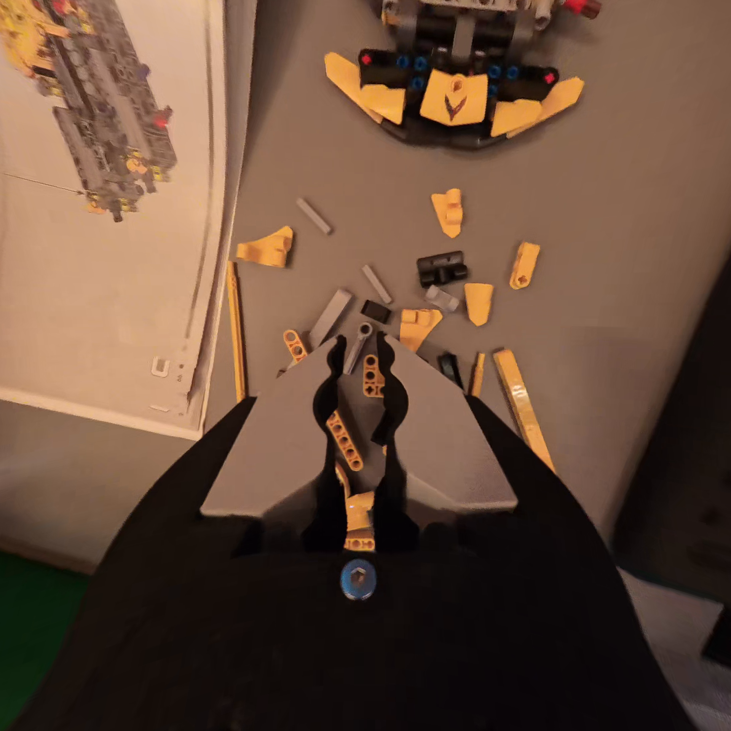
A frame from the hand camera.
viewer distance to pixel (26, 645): 15.3 centimeters
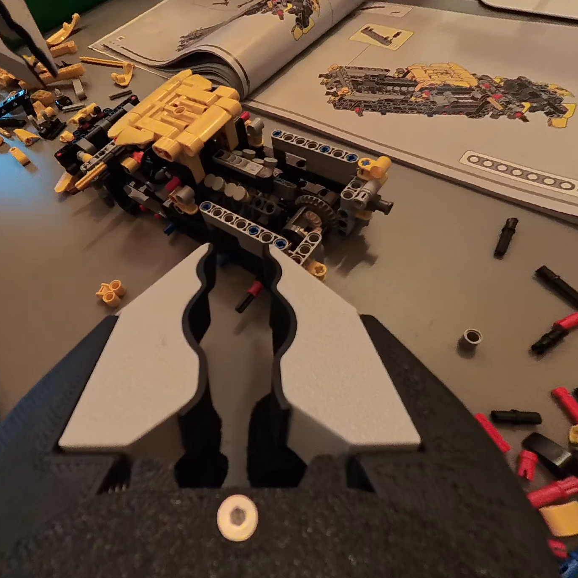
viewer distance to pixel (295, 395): 7.3 centimeters
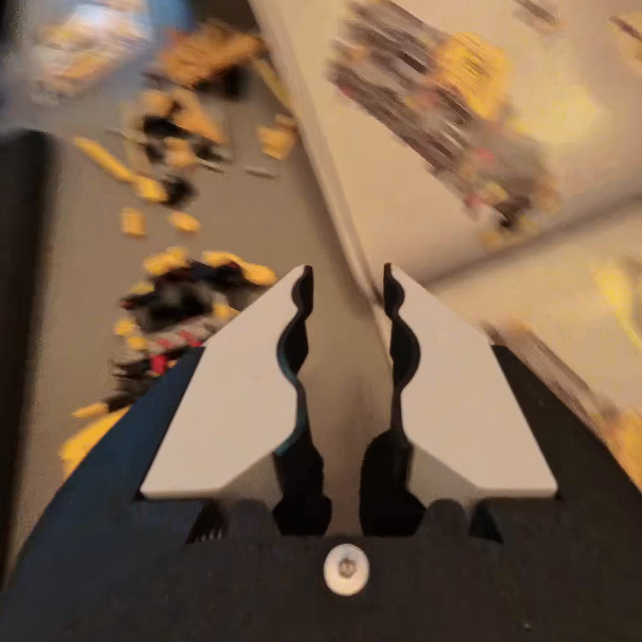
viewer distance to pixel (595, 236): 18.9 centimeters
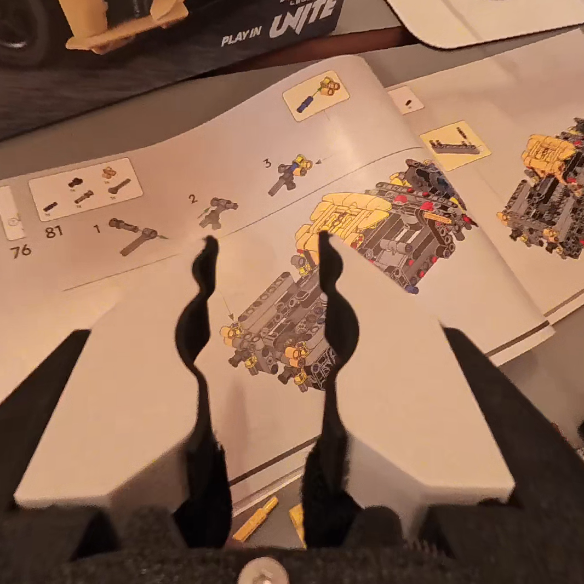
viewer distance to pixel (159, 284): 10.6 centimeters
